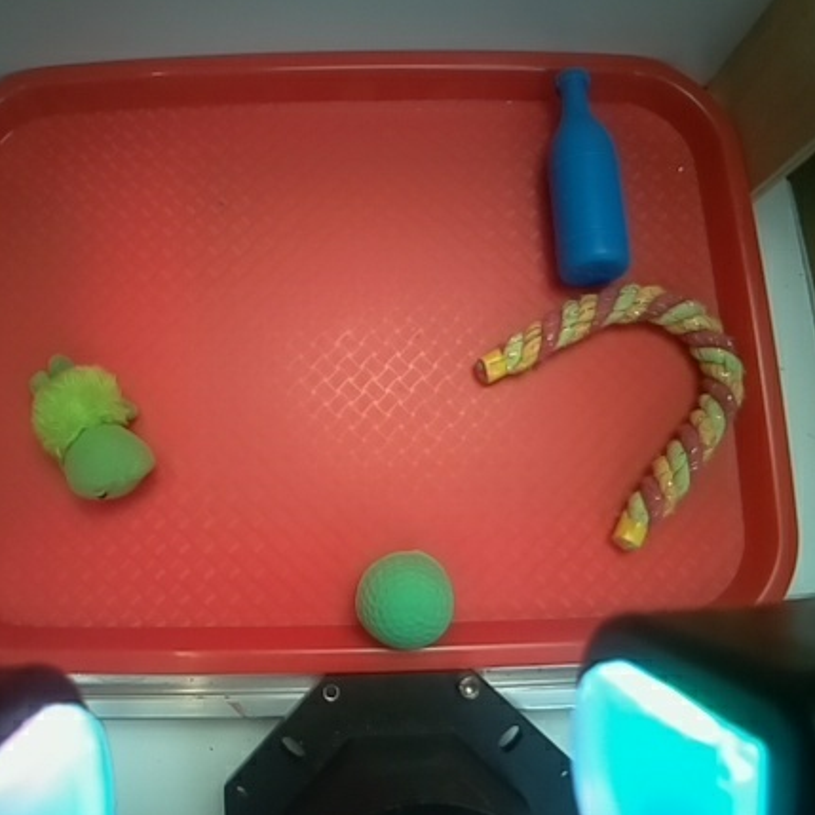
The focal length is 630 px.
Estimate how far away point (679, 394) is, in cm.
29.8
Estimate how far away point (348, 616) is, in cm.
28.5
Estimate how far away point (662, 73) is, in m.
0.310
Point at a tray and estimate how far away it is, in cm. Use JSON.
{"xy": [341, 646], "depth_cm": 27.0}
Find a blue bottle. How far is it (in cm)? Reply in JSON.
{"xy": [589, 179], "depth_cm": 28.3}
